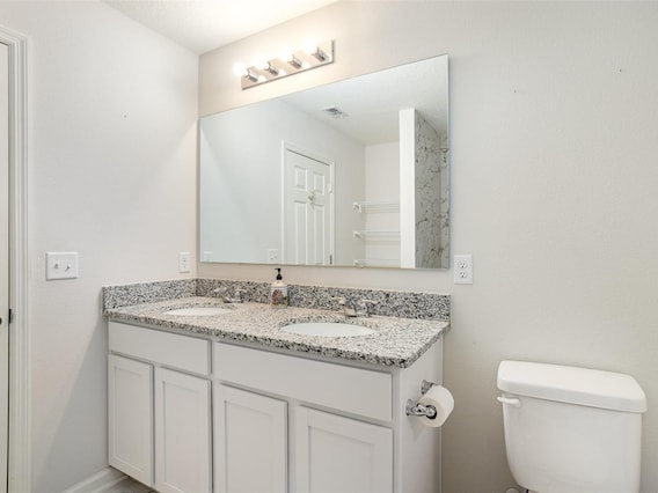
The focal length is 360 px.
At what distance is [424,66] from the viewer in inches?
59.1

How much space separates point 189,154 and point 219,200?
0.33 m

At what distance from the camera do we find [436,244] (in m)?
1.48

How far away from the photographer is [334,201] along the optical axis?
5.71ft

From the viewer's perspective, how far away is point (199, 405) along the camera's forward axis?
1439 millimetres

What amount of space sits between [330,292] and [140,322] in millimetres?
853

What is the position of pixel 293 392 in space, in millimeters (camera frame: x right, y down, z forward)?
(-115, 482, 1198)

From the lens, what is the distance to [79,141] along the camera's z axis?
1.68 meters

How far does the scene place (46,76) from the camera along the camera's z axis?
1.58 metres

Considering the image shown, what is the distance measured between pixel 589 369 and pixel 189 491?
62.2 inches

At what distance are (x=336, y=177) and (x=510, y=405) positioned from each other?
3.82ft

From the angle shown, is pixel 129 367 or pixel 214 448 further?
pixel 129 367

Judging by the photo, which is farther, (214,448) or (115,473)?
(115,473)

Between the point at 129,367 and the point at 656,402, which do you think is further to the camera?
the point at 129,367

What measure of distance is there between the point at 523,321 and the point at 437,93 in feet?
3.16

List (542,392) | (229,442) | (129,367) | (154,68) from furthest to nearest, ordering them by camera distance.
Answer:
(154,68)
(129,367)
(229,442)
(542,392)

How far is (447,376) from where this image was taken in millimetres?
1459

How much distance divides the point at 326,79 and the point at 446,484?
1896 millimetres

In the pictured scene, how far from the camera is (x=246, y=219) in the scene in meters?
2.07

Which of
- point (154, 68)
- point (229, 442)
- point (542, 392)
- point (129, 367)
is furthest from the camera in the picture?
point (154, 68)

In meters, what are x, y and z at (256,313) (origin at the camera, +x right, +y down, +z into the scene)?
(-0.33, 0.31, 1.70)

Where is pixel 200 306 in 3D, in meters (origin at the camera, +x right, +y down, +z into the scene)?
(-0.68, 0.32, 1.96)

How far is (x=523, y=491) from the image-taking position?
1343 mm
